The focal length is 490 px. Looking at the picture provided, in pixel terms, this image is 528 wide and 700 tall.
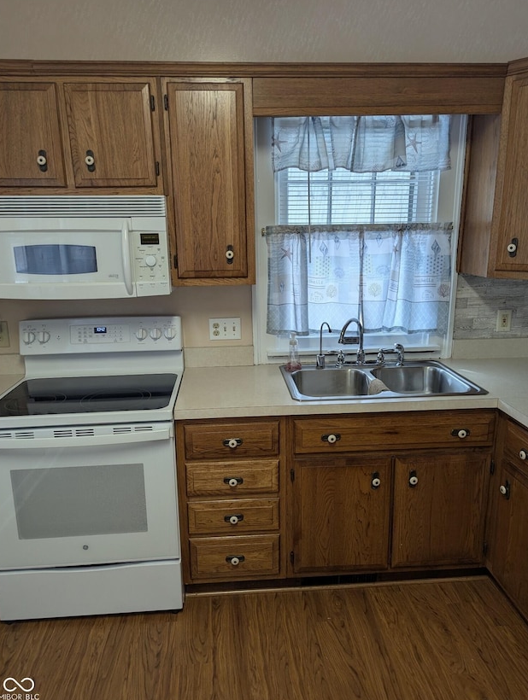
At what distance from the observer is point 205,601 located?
6.90ft

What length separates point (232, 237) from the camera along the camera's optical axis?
204 centimetres

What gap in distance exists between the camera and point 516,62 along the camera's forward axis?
1940 mm

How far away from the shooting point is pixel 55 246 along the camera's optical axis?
6.36 ft

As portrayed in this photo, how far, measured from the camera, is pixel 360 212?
2.35 metres

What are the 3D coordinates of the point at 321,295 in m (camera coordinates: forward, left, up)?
(2.42, -0.28, 0.27)

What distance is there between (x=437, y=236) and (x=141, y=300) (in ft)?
4.77

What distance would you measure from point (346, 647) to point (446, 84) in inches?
88.1

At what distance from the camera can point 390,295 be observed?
7.96ft

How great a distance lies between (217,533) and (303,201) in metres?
1.55

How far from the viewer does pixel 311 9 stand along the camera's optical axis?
215 centimetres

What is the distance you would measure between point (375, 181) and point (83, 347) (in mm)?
1584

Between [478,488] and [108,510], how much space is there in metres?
1.52

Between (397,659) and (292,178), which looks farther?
(292,178)

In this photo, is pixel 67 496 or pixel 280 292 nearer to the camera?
pixel 67 496

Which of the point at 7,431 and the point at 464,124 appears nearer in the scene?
the point at 7,431

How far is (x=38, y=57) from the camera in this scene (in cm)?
210

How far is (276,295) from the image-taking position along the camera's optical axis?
93.1 inches

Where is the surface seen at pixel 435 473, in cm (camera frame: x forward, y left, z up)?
(204, -71, -51)

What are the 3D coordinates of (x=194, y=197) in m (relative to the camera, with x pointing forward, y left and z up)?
(1.99, 0.28, 0.62)

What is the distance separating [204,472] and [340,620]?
808mm
